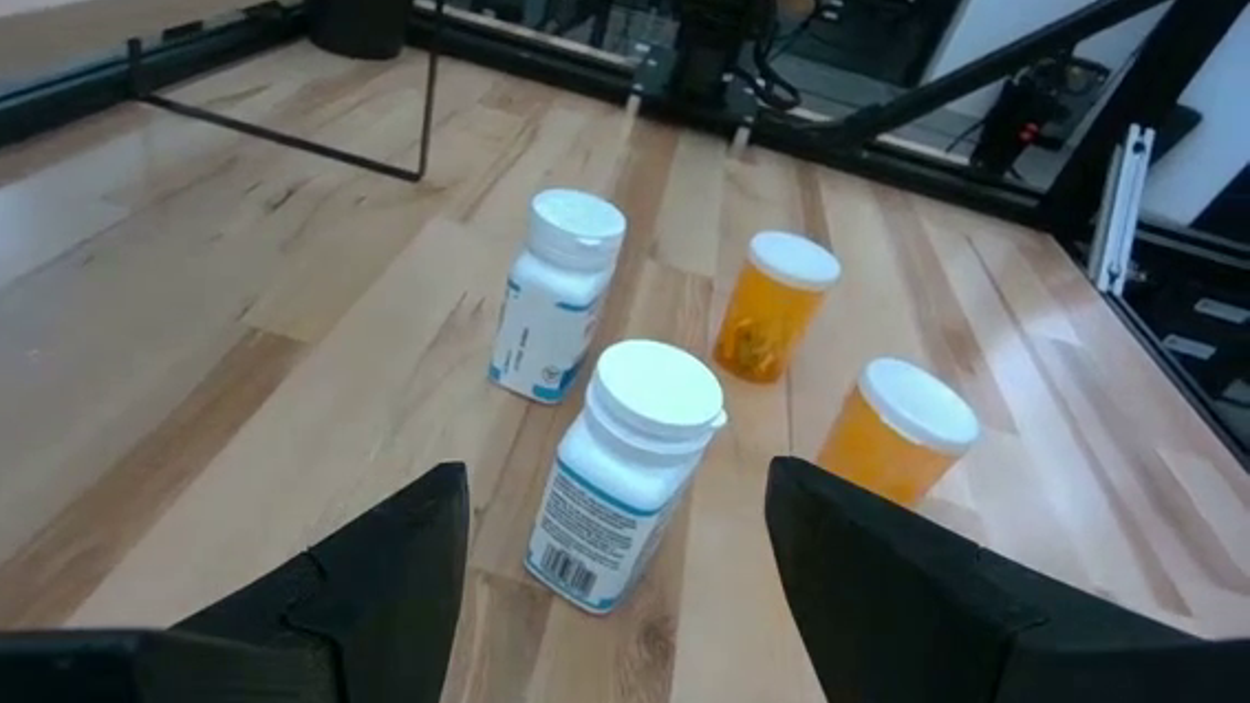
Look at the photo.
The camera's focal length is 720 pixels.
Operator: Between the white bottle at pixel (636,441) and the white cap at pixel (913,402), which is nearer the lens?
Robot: the white bottle
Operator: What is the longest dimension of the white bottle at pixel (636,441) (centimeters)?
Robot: 9.0 centimeters
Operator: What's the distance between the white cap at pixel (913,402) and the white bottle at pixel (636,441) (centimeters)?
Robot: 12.1 centimeters
